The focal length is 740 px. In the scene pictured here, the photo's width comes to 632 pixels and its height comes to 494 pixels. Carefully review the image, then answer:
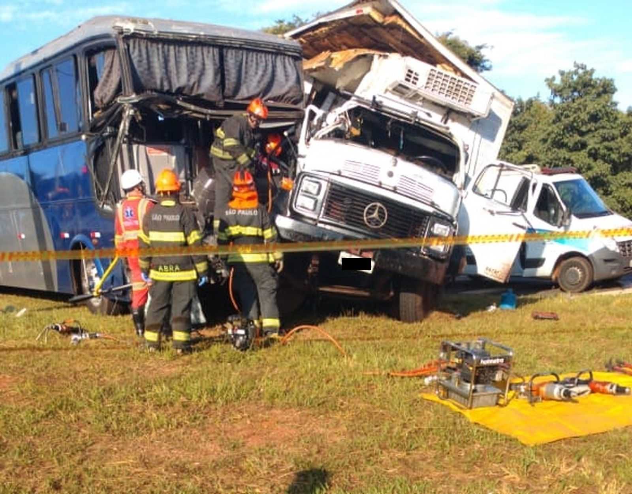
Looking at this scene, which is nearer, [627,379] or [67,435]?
[67,435]

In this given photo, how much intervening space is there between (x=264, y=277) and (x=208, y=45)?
320 cm

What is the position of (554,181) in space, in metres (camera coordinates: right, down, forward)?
(4.02, -1.09, 12.45)

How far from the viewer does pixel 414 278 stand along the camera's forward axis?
804 centimetres

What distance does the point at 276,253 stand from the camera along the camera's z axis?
7367 mm

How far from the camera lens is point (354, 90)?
10523 mm

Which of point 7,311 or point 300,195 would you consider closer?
point 300,195

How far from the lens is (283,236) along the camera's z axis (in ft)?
25.0

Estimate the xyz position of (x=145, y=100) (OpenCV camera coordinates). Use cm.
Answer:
(-177, -153, 770)

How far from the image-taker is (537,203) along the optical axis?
39.7ft

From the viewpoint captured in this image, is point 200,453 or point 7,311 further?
point 7,311

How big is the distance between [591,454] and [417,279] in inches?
157

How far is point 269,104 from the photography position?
30.7 ft

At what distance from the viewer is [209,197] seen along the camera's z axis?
26.8 feet

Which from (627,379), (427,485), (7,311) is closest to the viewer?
(427,485)

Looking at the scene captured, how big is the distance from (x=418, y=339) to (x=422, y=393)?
2045 mm

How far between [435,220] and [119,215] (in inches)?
130

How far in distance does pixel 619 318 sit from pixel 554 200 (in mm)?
3291

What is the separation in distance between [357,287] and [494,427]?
12.2ft

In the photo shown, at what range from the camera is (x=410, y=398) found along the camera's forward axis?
550cm

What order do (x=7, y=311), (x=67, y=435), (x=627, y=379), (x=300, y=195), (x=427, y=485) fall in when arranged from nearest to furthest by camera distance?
(x=427, y=485)
(x=67, y=435)
(x=627, y=379)
(x=300, y=195)
(x=7, y=311)

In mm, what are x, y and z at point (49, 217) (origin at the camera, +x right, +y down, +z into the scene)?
(-3498, -381, 9703)

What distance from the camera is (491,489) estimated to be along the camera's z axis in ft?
13.1
